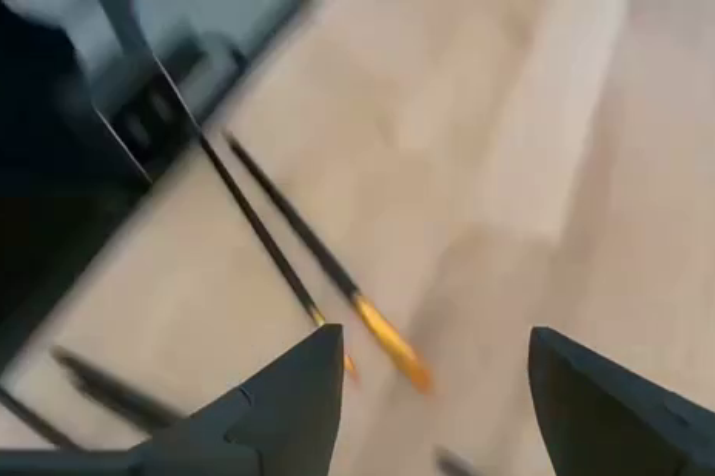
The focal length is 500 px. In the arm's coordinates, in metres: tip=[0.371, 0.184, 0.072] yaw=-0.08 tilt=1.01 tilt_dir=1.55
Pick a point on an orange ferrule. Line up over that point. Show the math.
Orange ferrule: pixel (392, 347)
Spot straight below the gripper: (446, 472)
Gap right in the image ≈ -0.019 m
Gap up in the image ≈ 0.047 m
Image right, in the arm's axes = (cos(yaw), sin(yaw)) = (cos(-0.08), sin(-0.08)) = (0.997, -0.080)
Image up, in the arm's axes = (-sin(yaw), cos(yaw)) = (0.080, 0.997)
Move = gap right * image right + gap up * image up = -0.019 * (0.997, -0.080) + 0.047 * (0.080, 0.997) = (-0.015, 0.048) m
New position = tip + move = (0.371, 0.184) + (-0.015, 0.048) = (0.356, 0.232) m
Distance to move = sqrt((-0.015)^2 + 0.048^2) = 0.050 m
Lined up before the move (within 0.02 m)? 0.050 >= 0.02, so no
